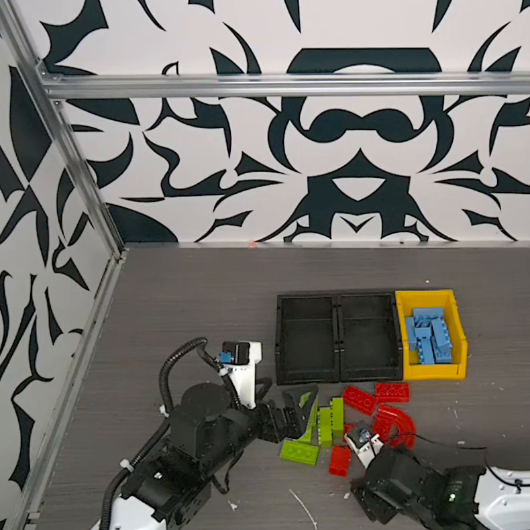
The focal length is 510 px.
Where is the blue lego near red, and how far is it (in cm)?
(439, 333), 101.6 cm
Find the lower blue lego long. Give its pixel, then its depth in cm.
(420, 334), 102.9 cm
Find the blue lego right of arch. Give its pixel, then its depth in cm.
(442, 352), 102.4 cm
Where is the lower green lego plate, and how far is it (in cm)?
(294, 451), 90.7 cm
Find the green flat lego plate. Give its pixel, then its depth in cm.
(312, 434), 91.5 cm
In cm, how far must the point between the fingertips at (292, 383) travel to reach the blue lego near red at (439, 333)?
36.2
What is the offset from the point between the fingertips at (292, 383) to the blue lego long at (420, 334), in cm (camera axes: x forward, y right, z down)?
23.9, 23.9, -6.0
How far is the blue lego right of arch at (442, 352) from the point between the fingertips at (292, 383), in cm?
36.8
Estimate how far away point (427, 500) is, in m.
0.64
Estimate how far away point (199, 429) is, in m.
0.58
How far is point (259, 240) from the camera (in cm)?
127.4
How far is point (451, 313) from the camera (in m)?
1.04
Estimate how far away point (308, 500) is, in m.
0.86
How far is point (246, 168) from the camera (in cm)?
111.3
